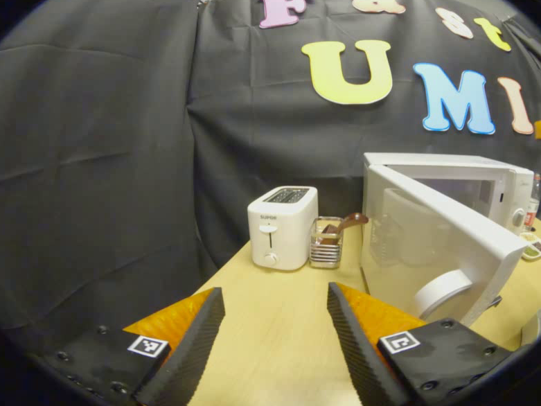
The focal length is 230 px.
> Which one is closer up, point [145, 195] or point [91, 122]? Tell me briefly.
Pretty sure it's point [91, 122].
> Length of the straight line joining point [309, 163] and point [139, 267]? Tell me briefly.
Close to 28.5 inches.
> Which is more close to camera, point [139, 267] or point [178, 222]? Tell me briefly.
Point [139, 267] is nearer.
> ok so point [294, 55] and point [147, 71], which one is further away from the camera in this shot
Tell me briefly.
Point [294, 55], it's more distant.
